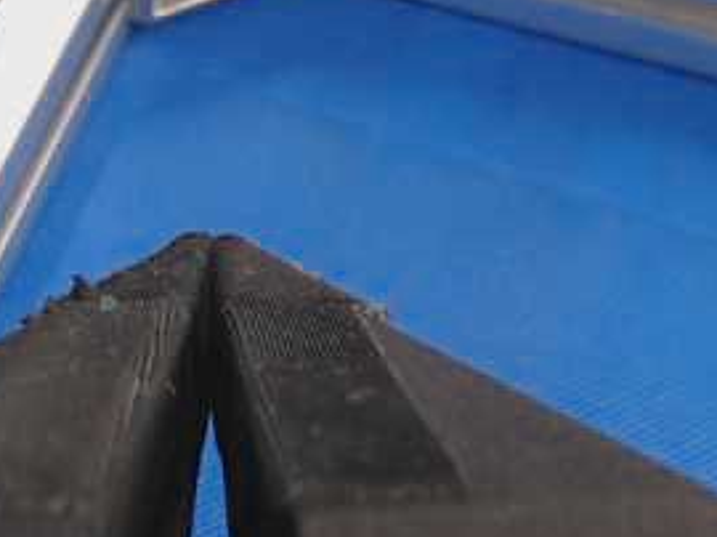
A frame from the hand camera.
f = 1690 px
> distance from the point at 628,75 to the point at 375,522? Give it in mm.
200 millimetres
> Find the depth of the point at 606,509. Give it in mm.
76 millimetres
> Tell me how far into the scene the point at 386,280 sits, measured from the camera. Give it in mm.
237 millimetres
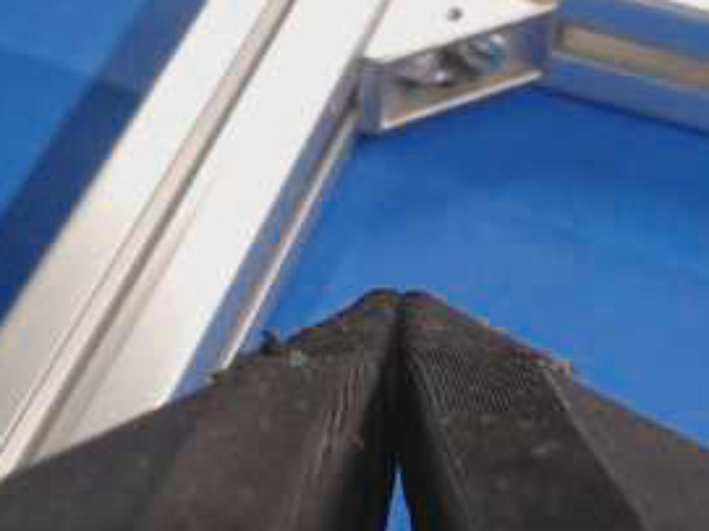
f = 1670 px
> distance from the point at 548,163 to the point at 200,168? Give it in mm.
57 millimetres
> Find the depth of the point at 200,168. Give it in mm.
241 millimetres
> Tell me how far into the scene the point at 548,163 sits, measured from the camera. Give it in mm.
263 millimetres
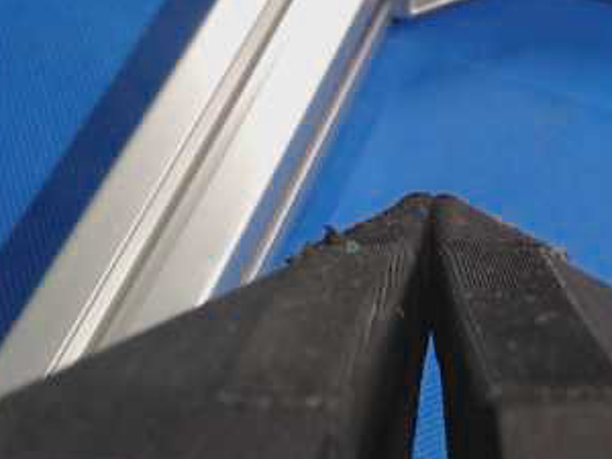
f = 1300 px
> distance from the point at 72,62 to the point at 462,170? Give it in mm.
78 millimetres
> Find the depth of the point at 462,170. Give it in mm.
236 millimetres
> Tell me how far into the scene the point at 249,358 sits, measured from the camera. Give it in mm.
88 millimetres
